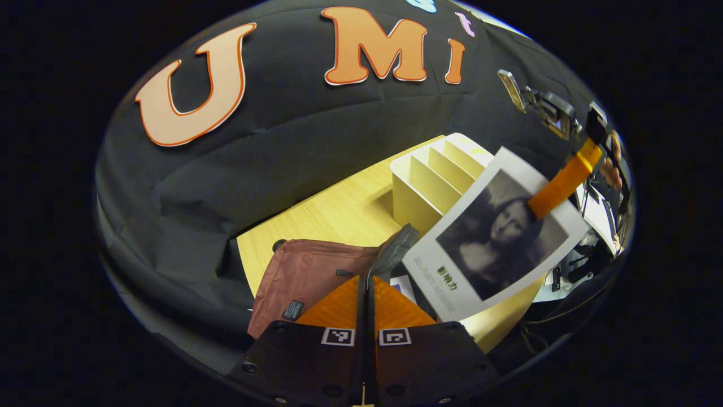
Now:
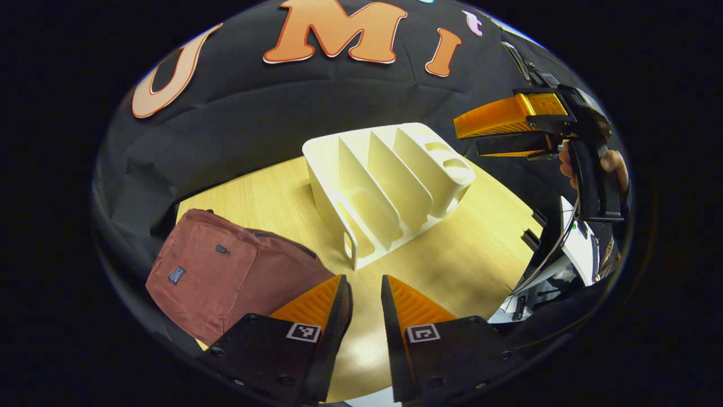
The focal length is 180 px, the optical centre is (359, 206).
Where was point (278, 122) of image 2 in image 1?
[340, 145]
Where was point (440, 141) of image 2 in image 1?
[478, 146]
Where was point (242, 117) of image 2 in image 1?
[307, 142]
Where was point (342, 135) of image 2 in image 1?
[413, 153]
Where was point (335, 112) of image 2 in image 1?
[384, 130]
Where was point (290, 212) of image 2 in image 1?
[374, 226]
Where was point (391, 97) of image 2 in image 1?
[423, 110]
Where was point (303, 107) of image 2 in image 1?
[360, 128]
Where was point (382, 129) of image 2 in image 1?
[436, 143]
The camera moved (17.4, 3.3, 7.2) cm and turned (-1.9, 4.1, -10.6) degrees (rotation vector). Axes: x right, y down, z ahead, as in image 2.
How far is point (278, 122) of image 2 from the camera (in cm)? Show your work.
In image 1: (340, 145)
Lens distortion: too large to triangulate
Depth ≈ 41.6 cm
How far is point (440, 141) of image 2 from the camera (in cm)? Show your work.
In image 1: (478, 146)
Lens distortion: too large to triangulate
Depth ≈ 41.7 cm
